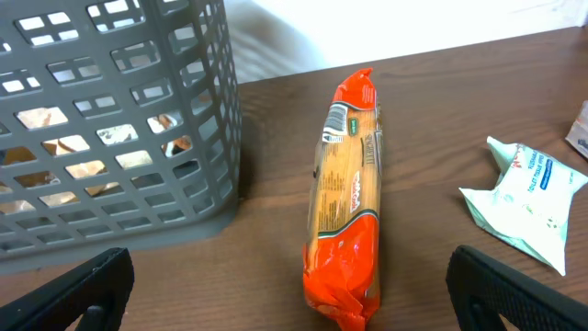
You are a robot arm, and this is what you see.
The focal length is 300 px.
Estimate depth: the spot at pixel (516,307). (Unit: millimetres) No need to be exact. Say it as you would aloud.

Sixty-eight millimetres

Guess how far the spot at pixel (295,136) is from the lens. (Unit: millimetres) No need to be exact. Say it as you would aloud.

Four hundred nineteen millimetres

Camera-to-spot at pixel (69,122) range? (Unit: millimetres) No need to be exact. Say it as you would aloud.

One hundred eighty-three millimetres

